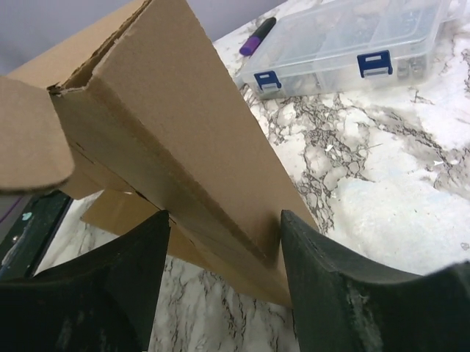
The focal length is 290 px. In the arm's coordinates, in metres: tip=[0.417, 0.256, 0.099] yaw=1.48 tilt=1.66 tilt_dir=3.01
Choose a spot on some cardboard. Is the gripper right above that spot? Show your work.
Cardboard: at (150, 108)
Where the gripper would land: (282, 283)
Gap right in the image ≈ 0.013 m, ignoring height (the point only appears left of the landing spot because of the viewpoint)
Gap up in the image ≈ -0.015 m, ignoring height (the point only appears above the landing spot because of the viewpoint)
Image right, in the arm's axes = (cos(yaw), sin(yaw)) = (cos(1.48), sin(1.48)) = (0.091, 0.996)
Image up, in the arm's axes = (-sin(yaw), cos(yaw)) = (-0.996, 0.091)
Move = gap right × image right + gap up × image up = 0.013 × (0.091, 0.996) + (-0.015) × (-0.996, 0.091) = (0.016, 0.012) m
New position = tip + move = (0.417, 0.256) + (0.016, 0.012) = (0.433, 0.268) m
Distance to move = √(0.016² + 0.012²) = 0.02000 m
Lined up (within 0.02 m)? 0.02000 ≥ 0.02, so no
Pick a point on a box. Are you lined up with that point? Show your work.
Box: at (340, 45)
Where the gripper would land: (282, 283)
Gap right in the image ≈ 0.104 m
Gap up in the image ≈ 0.203 m
Image right, in the arm's axes = (cos(yaw), sin(yaw)) = (cos(1.48), sin(1.48)) = (0.091, 0.996)
Image up, in the arm's axes = (-sin(yaw), cos(yaw)) = (-0.996, 0.091)
Move = gap right × image right + gap up × image up = 0.104 × (0.091, 0.996) + 0.203 × (-0.996, 0.091) = (-0.193, 0.122) m
New position = tip + move = (0.417, 0.256) + (-0.193, 0.122) = (0.224, 0.378) m
Distance to move = √((-0.193)² + 0.122²) = 0.228 m
Lined up (within 0.02 m)? 0.228 ≥ 0.02, so no
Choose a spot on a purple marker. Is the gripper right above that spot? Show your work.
Purple marker: at (250, 45)
Where the gripper would land: (282, 283)
Gap right in the image ≈ -0.001 m
Gap up in the image ≈ 0.412 m
Image right, in the arm's axes = (cos(yaw), sin(yaw)) = (cos(1.48), sin(1.48)) = (0.091, 0.996)
Image up, in the arm's axes = (-sin(yaw), cos(yaw)) = (-0.996, 0.091)
Move = gap right × image right + gap up × image up = -0.001 × (0.091, 0.996) + 0.412 × (-0.996, 0.091) = (-0.410, 0.036) m
New position = tip + move = (0.417, 0.256) + (-0.410, 0.036) = (0.007, 0.292) m
Distance to move = √((-0.410)² + 0.036²) = 0.412 m
Lined up (within 0.02 m)? 0.412 ≥ 0.02, so no
